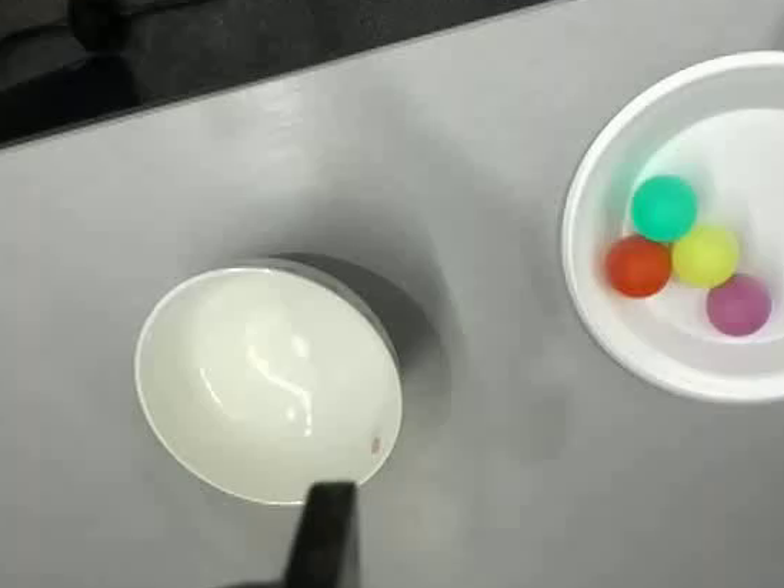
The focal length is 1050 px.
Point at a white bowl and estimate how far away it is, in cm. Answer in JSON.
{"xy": [266, 360], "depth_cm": 73.1}
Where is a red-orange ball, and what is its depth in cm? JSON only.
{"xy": [634, 256], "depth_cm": 62.9}
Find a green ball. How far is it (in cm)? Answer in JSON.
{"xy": [666, 196], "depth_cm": 61.1}
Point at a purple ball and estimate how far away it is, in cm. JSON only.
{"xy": [736, 298], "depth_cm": 63.5}
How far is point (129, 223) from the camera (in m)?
0.711
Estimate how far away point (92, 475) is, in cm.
82.8
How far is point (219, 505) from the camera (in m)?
0.823
